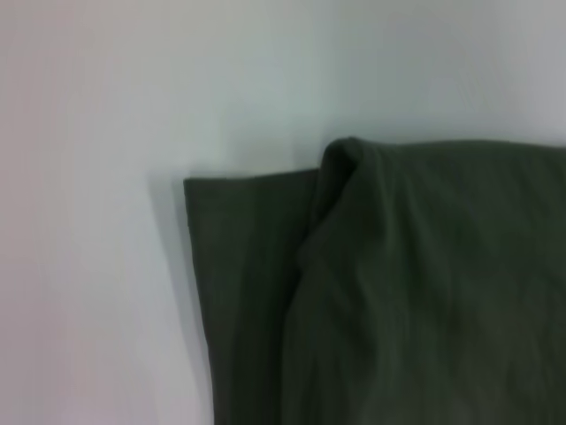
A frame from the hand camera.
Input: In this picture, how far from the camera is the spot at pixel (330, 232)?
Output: 24.6 cm
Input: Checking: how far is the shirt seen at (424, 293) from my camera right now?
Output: 24.6 cm
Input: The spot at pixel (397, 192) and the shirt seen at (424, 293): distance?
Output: 4.8 cm
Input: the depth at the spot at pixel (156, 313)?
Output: 22.2 cm
